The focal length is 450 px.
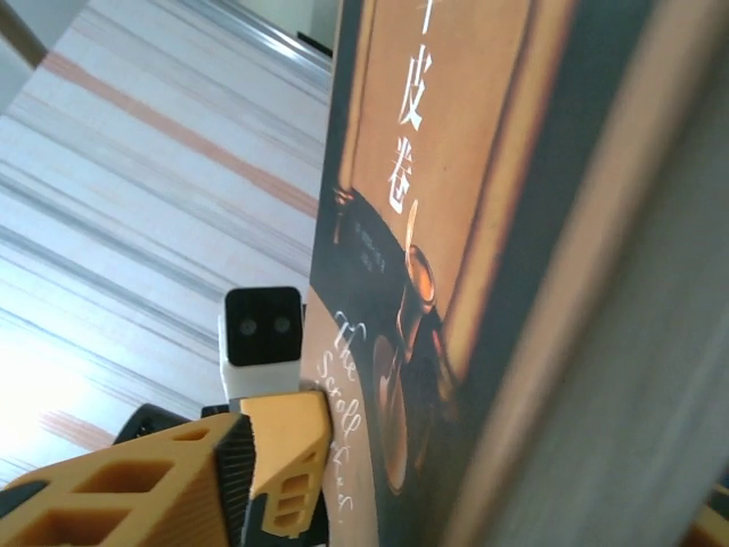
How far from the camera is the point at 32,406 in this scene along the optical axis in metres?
0.71

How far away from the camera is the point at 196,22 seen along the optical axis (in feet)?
2.76

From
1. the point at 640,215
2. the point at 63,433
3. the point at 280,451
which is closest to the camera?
the point at 640,215

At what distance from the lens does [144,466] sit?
72 mm

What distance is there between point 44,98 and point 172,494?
3.141 ft

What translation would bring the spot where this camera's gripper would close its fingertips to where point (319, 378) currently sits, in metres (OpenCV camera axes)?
(-0.016, -0.001, 0.053)

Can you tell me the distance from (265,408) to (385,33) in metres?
0.11

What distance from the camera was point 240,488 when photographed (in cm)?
8.6

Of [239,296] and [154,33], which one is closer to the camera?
[239,296]

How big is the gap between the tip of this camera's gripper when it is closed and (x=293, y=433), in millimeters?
48

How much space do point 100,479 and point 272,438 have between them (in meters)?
0.07

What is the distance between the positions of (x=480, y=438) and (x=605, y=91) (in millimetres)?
44

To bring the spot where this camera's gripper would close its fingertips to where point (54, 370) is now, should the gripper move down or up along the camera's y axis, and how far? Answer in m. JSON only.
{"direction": "down", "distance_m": 0.126}

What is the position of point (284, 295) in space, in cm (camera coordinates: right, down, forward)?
(-4.3, 1.2, 23.2)

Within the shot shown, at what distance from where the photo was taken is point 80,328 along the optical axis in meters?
0.74

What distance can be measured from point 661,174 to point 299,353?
205mm

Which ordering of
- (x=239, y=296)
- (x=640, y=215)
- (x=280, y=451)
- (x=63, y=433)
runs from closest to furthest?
(x=640, y=215) → (x=280, y=451) → (x=239, y=296) → (x=63, y=433)

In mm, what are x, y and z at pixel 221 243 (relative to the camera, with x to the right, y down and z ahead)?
(-259, -52, 795)

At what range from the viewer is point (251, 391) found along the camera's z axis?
21.5 centimetres

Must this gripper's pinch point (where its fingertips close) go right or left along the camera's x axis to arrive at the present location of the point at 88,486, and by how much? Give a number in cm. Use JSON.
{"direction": "left", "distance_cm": 4.1}

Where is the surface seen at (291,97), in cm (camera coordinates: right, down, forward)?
(-14.5, -33.7, 85.4)

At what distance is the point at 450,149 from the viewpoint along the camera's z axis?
0.07 meters

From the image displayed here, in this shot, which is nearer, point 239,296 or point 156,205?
point 239,296

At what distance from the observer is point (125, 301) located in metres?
0.75

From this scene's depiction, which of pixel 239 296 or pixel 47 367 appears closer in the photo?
pixel 239 296

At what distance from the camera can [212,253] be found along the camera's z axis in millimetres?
790

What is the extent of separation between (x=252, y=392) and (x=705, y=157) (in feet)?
0.68
